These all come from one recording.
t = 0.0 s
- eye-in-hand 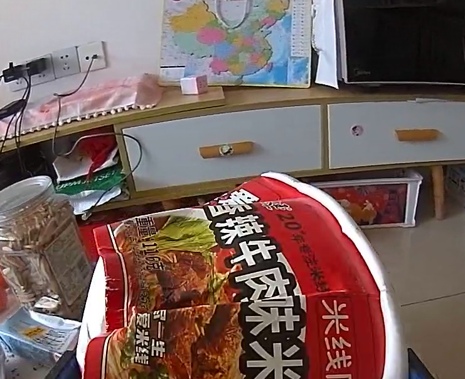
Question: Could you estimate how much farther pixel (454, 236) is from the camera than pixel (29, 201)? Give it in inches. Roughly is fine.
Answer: roughly 25 inches

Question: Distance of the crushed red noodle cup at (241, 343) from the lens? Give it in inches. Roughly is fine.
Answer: roughly 4 inches

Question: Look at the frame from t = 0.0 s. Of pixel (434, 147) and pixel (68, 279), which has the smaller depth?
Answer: pixel (68, 279)

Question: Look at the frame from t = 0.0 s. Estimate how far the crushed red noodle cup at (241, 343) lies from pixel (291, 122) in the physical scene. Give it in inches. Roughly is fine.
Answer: roughly 33 inches

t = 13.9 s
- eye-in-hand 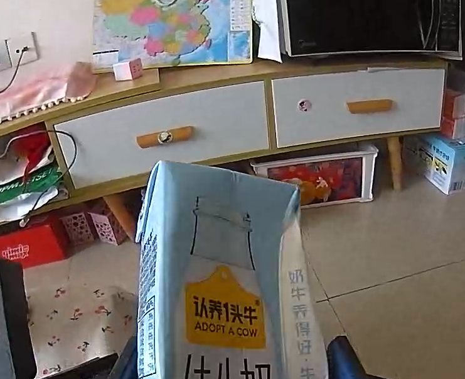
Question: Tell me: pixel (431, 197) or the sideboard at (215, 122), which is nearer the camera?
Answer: the sideboard at (215, 122)

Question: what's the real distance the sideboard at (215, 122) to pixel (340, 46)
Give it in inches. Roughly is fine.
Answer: roughly 13 inches

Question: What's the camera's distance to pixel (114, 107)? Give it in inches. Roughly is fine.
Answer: roughly 32 inches

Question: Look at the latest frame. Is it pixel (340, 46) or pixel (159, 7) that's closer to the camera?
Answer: pixel (340, 46)

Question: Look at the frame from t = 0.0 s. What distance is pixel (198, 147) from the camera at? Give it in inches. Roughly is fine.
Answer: roughly 36 inches

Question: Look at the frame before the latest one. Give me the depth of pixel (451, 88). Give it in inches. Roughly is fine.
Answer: roughly 35 inches

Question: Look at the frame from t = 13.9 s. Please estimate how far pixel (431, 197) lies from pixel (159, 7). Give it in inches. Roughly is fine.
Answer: roughly 36 inches

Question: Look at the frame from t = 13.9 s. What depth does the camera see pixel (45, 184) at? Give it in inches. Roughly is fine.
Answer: roughly 32 inches

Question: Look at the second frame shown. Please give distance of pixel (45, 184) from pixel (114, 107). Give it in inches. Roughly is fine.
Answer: roughly 9 inches

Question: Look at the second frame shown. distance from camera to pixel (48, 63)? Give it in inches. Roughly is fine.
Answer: roughly 38 inches

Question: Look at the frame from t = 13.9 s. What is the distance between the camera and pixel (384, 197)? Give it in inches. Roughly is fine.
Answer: roughly 42 inches

